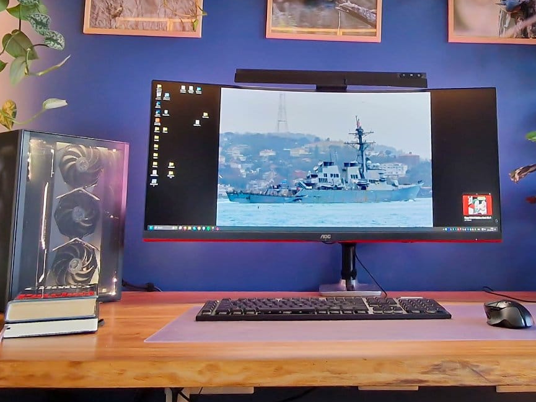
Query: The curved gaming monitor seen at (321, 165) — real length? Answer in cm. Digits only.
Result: 81.3
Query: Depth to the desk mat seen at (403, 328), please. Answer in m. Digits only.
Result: 1.160
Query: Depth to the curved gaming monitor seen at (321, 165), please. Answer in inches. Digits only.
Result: 61.2
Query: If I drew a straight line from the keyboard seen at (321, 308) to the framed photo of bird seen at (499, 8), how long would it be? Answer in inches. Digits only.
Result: 39.5
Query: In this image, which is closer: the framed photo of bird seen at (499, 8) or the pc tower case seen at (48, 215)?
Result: pc tower case
